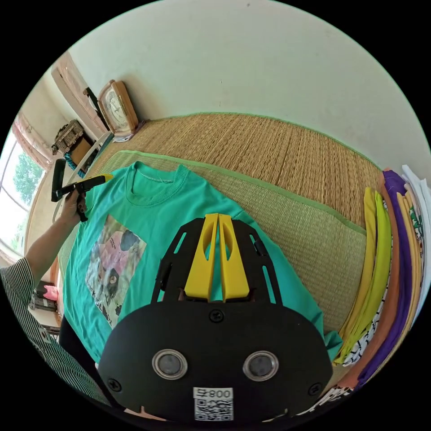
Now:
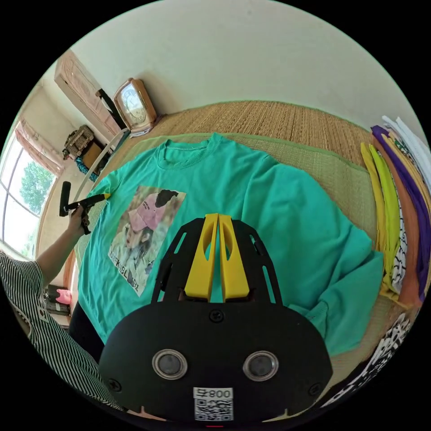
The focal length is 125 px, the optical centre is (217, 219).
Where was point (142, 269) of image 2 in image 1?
[113, 309]
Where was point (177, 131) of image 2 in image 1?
[152, 148]
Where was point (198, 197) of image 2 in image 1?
[156, 253]
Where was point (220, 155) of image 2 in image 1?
[185, 199]
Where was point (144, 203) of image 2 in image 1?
[111, 240]
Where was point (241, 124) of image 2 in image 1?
[220, 150]
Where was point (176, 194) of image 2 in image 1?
[138, 240]
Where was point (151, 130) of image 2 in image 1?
[131, 138]
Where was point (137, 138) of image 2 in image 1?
[118, 145]
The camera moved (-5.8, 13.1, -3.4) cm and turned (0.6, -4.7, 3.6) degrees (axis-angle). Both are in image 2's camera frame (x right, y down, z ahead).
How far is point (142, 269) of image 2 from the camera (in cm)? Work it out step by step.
In image 1: (113, 309)
Lens distortion: too large to triangulate
Depth ≈ 26.3 cm
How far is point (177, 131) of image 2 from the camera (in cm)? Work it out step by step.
In image 1: (152, 148)
Lens distortion: too large to triangulate
Depth ≈ 46.7 cm
